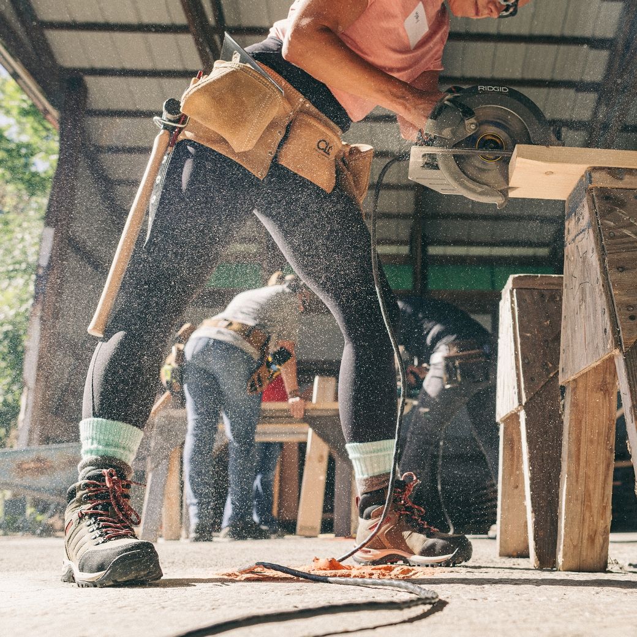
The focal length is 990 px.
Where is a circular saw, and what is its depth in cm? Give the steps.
Position in the image: (476, 142)
Endpoints: (414, 180), (535, 105)
Apparent size = sqrt((535 - 414)**2 + (180 - 105)**2) = 142 px
Physical size ~ 24.8 cm
Distance from the camera = focal length * physical size / apparent size = 990 * 24.8 / 142 = 172.9 cm
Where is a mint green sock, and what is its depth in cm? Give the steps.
Position in the image: (109, 440)
Endpoints: (79, 434), (139, 444)
Apparent size = sqrt((139 - 79)**2 + (444 - 434)**2) = 61 px
Physical size ~ 9.5 cm
Distance from the camera = focal length * physical size / apparent size = 990 * 9.5 / 61 = 154.2 cm
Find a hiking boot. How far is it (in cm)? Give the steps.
Position in the image: (105, 533)
Endpoints: (89, 468), (116, 583)
Apparent size = sqrt((116 - 89)**2 + (583 - 468)**2) = 118 px
Physical size ~ 18.0 cm
Distance from the camera = focal length * physical size / apparent size = 990 * 18.0 / 118 = 151.0 cm
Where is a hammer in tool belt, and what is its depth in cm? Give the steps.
Position in the image: (139, 208)
Endpoints: (94, 334), (177, 101)
Apparent size = sqrt((177 - 94)**2 + (334 - 101)**2) = 247 px
Physical size ~ 43.6 cm
Distance from the camera = focal length * physical size / apparent size = 990 * 43.6 / 247 = 174.8 cm
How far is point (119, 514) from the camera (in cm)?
152.6
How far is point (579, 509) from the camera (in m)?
1.690
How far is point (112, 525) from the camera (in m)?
1.509
